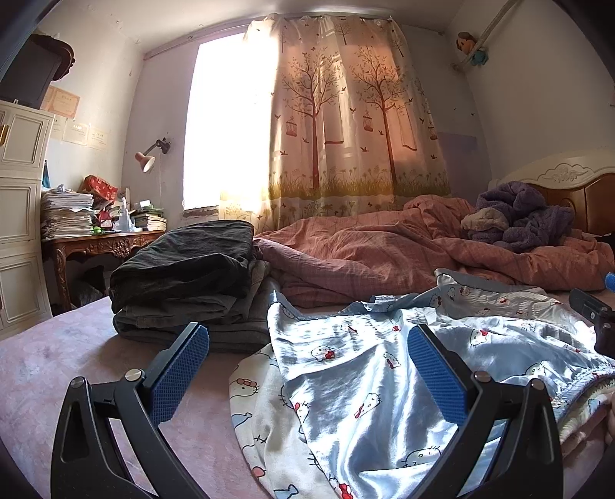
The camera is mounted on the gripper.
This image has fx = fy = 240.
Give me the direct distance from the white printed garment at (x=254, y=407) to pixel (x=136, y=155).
Approximately 67.3 in
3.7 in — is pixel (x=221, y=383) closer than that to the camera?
Nope
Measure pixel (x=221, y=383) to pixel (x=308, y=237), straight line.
Approximately 32.7 in
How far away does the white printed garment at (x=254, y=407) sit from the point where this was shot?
Approximately 7.1 in
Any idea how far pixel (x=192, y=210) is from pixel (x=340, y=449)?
Approximately 62.8 in
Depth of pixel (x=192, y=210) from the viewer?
Approximately 56.6 in
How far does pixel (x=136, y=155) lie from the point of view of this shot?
Approximately 46.9 in
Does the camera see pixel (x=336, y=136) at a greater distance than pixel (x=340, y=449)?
Yep
